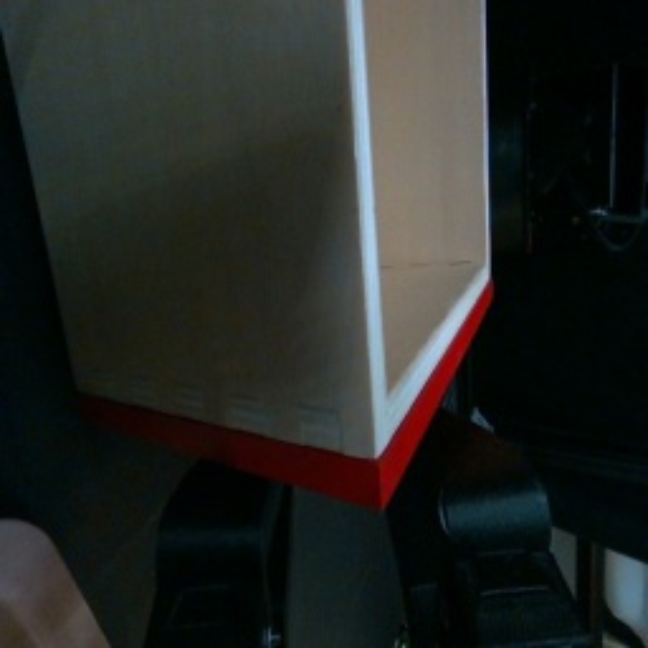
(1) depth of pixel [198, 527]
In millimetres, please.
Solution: 70 millimetres.
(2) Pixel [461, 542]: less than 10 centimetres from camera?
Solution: Yes.
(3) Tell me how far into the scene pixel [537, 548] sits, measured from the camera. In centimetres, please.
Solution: 7.1 centimetres.
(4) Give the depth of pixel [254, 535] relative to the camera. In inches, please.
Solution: 2.7 inches.
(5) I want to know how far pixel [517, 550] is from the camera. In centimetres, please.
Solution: 7.1 centimetres.
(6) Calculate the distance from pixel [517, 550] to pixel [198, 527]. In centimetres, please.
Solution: 5.7 centimetres.
